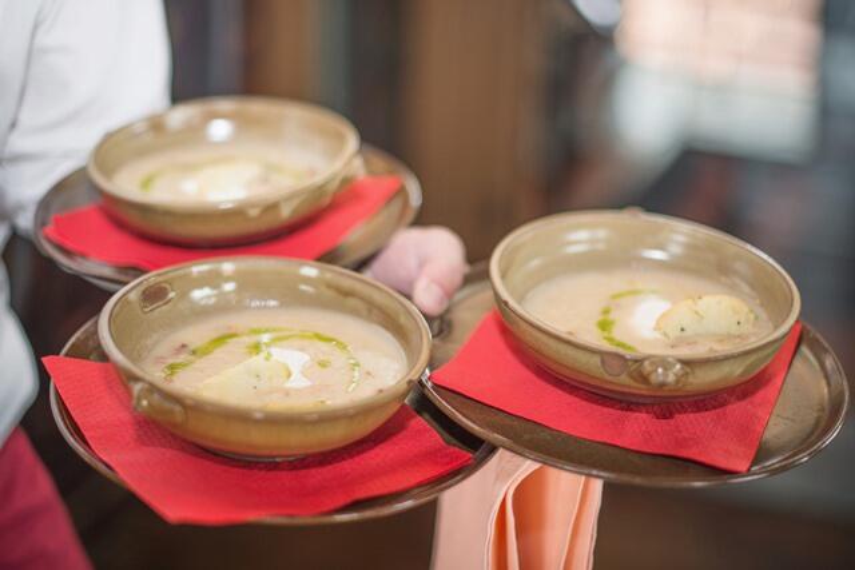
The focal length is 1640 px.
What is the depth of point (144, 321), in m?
0.832
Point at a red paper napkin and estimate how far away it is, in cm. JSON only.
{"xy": [239, 481], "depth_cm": 77.3}
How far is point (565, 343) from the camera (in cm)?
80.6
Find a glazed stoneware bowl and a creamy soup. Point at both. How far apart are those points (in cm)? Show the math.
Glazed stoneware bowl: pixel (255, 290), depth ≈ 87.8 cm
Creamy soup: pixel (279, 358), depth ≈ 82.5 cm
Difference across the image ≈ 3.8 cm
Depth difference = 87.8 − 82.5 = 5.3 cm
Distance = √(difference across the image² + depth difference²) = √(3.8² + 5.3²) = 6.5 cm
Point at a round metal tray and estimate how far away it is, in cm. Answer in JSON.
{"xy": [342, 514], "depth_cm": 75.5}
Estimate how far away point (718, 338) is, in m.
0.854
